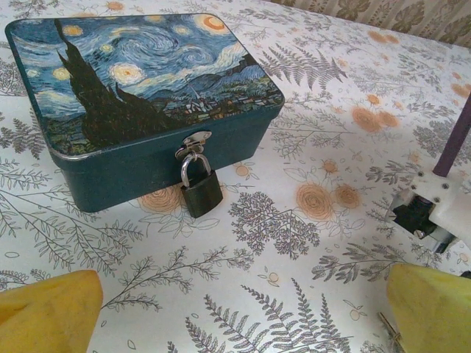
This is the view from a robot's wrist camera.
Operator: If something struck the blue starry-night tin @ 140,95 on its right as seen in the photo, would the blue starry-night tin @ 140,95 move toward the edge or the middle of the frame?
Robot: The edge
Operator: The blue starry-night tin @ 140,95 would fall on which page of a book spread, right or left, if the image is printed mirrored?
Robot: Right
